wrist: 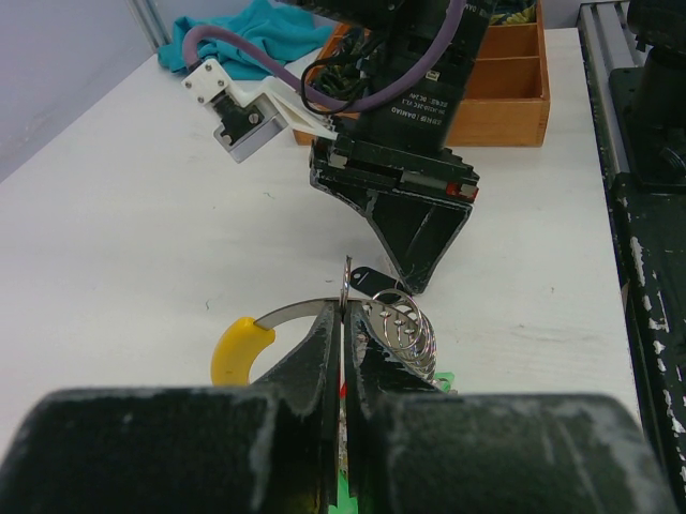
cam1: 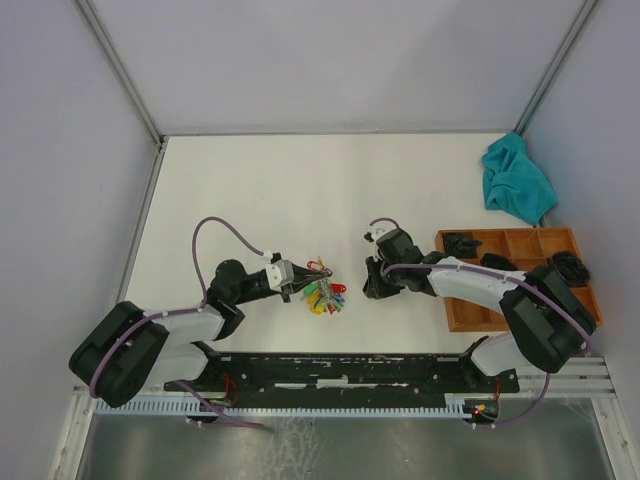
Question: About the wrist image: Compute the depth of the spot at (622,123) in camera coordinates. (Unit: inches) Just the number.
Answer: 15.5

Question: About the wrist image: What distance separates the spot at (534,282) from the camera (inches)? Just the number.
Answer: 12.1

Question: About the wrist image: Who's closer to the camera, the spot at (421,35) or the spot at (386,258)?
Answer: spot at (421,35)

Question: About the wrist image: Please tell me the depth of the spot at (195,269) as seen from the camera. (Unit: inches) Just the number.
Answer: 14.7

